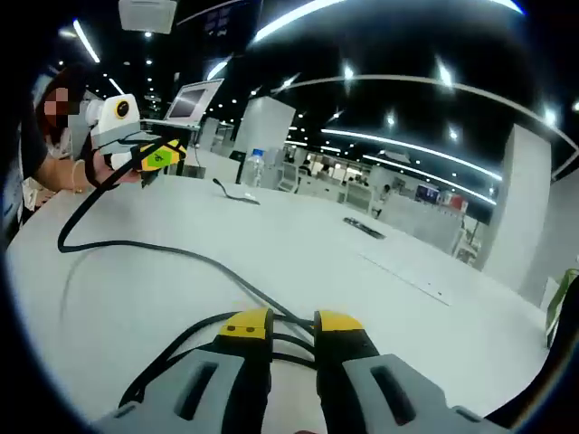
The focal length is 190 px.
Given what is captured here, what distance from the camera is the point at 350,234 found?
482mm

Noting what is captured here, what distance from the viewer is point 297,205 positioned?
632 millimetres

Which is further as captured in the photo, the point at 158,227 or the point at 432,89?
the point at 432,89

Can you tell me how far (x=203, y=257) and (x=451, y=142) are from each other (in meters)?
4.85

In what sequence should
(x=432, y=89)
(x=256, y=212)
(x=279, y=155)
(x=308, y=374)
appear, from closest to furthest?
(x=308, y=374), (x=256, y=212), (x=432, y=89), (x=279, y=155)

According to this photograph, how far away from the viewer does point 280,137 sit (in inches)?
188.81

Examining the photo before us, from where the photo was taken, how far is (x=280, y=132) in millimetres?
4754

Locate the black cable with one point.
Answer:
[135, 243]

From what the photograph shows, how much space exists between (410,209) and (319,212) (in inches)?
23.04

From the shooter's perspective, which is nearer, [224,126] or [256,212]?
[256,212]

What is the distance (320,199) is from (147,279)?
902 millimetres

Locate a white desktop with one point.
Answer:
[298,263]

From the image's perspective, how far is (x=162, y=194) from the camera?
0.32 meters

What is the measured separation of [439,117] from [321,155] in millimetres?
3312

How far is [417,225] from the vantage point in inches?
33.79

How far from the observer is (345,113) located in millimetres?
4306

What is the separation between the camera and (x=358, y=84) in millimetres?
2920

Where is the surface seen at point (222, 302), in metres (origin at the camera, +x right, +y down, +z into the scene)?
(-0.065, 0.071, 0.139)

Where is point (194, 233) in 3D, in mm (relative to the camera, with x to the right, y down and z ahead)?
(-145, 22, 232)
